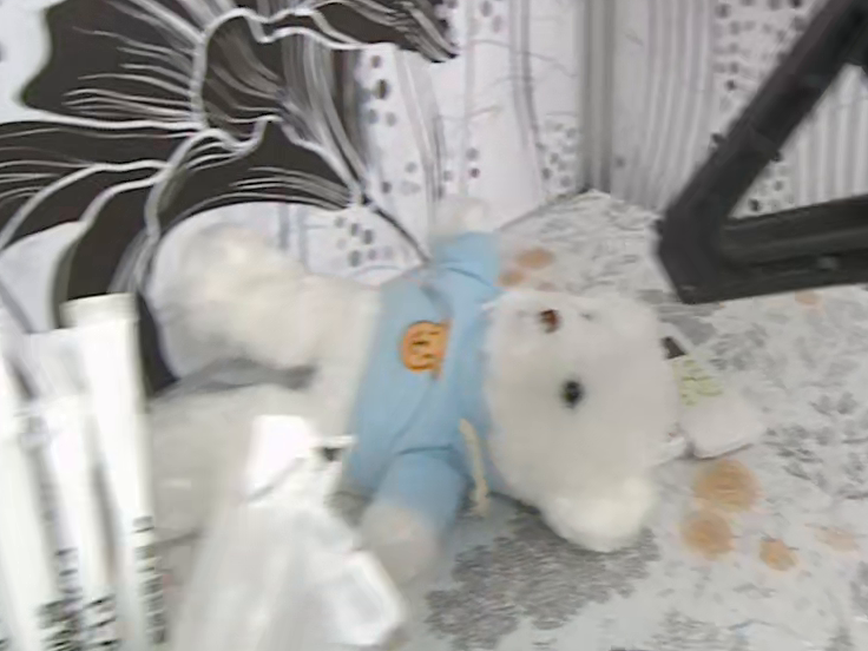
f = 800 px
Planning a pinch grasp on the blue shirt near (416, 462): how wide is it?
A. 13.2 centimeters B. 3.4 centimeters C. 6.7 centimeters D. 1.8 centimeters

C

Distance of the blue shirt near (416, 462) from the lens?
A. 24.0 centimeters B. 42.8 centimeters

B

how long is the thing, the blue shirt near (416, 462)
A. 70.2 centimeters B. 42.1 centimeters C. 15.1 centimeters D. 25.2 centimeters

C

